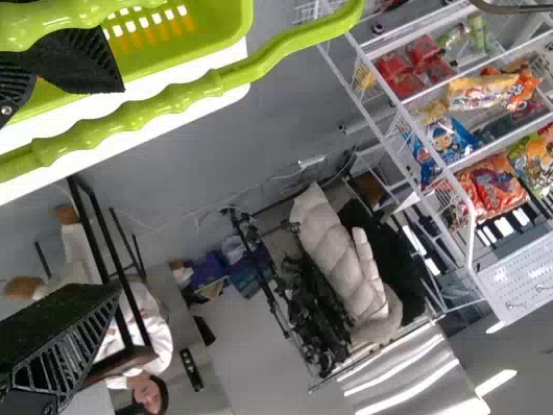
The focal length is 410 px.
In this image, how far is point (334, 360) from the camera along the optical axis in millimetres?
3084

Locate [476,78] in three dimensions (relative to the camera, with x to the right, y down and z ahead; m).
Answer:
(0.724, -0.468, 1.477)

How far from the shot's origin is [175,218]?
312.0cm

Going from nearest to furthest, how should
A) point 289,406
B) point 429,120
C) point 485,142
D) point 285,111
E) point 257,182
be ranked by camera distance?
point 429,120, point 485,142, point 285,111, point 257,182, point 289,406

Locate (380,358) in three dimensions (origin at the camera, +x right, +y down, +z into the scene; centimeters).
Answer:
(88.0, 128.1, 356.1)

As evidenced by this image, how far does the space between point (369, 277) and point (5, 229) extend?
8.059 feet

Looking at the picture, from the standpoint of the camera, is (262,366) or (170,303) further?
(262,366)

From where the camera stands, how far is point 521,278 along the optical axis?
1475mm

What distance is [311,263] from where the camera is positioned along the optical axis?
3.305m

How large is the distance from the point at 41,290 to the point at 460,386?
3.301 m

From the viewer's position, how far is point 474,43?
1718 mm

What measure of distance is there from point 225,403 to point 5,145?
337.8 centimetres

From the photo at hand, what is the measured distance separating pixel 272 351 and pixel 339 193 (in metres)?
1.877

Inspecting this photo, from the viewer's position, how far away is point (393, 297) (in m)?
3.249

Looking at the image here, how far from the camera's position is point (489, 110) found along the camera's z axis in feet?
5.411

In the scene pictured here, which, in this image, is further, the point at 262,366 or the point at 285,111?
the point at 262,366

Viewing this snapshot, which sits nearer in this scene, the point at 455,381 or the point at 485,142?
the point at 485,142

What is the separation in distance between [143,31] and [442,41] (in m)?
1.560

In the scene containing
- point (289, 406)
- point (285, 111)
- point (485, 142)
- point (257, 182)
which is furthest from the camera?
point (289, 406)

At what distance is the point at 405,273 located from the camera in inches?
126.98

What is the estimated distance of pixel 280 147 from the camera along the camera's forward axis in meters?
2.893

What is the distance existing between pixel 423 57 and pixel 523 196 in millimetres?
645

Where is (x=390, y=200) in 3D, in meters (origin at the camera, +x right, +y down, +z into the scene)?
(1.051, -0.065, 3.814)
